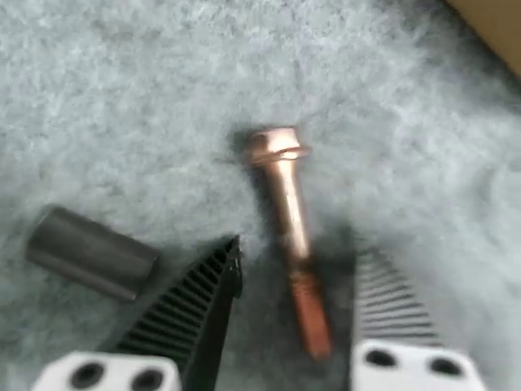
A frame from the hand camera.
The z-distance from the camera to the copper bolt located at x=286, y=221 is 11cm.
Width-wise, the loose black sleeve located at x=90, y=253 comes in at 2cm.
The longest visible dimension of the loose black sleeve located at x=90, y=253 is 3cm.
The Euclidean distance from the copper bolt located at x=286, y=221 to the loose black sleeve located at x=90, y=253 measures 6cm.
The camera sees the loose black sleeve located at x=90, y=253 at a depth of 11cm.
